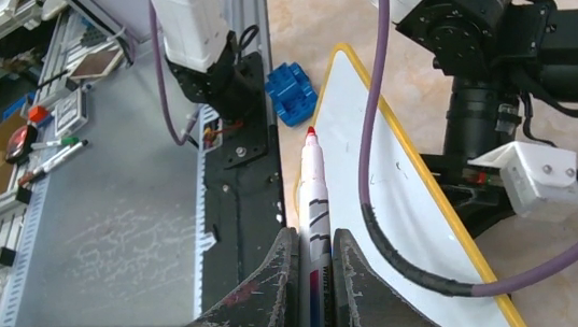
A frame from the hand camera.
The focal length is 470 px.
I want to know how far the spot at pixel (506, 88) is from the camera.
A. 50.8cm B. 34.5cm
B
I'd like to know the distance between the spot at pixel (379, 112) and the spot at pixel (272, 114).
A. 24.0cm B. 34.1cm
B
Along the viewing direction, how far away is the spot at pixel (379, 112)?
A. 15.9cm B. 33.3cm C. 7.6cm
B
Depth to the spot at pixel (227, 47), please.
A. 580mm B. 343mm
A
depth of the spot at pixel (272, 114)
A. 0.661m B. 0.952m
A
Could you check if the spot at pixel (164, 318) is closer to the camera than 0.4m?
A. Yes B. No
B
